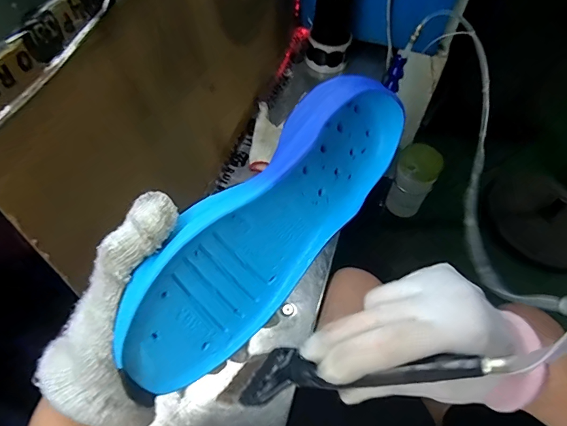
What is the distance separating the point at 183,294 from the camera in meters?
0.252

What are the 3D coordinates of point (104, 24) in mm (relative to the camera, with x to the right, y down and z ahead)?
(-140, -147, 324)

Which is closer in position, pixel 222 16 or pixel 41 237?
pixel 41 237

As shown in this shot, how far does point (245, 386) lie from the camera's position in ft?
0.820

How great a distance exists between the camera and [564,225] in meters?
1.476

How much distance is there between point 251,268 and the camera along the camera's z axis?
283 mm

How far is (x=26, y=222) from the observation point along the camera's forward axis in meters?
0.304

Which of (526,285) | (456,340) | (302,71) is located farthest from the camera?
(526,285)

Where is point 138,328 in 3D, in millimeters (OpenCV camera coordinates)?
(-80, 64, 230)

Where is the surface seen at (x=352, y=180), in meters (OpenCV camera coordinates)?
(0.052, -0.025, 0.315)

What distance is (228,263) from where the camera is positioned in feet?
0.888

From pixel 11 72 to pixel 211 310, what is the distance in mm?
196

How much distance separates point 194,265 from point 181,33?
30.0cm

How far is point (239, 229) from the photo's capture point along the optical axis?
0.268m

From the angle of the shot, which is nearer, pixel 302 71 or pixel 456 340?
pixel 456 340

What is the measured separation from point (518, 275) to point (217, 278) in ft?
4.697

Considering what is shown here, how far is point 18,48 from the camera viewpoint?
26.1 cm

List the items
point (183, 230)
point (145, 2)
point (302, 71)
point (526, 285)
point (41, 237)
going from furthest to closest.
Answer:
1. point (526, 285)
2. point (302, 71)
3. point (145, 2)
4. point (41, 237)
5. point (183, 230)

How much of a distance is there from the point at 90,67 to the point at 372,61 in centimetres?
68.1

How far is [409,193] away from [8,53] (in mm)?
651

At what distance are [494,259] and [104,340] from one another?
1.475 meters

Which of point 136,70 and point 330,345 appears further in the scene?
point 136,70

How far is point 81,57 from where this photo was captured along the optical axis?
30.6 cm
